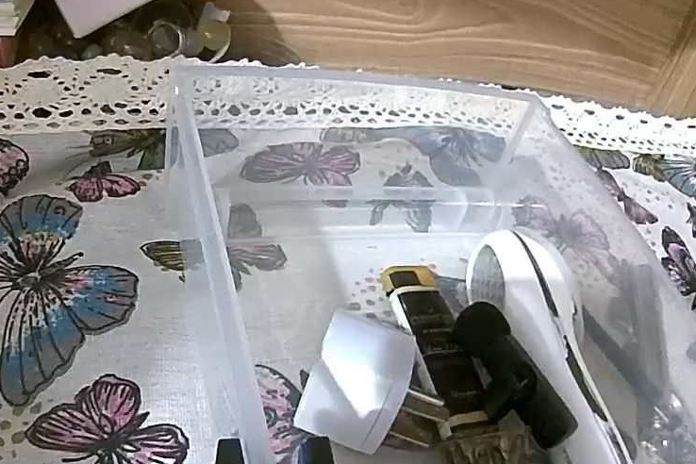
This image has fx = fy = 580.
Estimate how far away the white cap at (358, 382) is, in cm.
17.6
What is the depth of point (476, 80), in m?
0.413
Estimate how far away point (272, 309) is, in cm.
22.9
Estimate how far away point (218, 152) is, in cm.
22.5
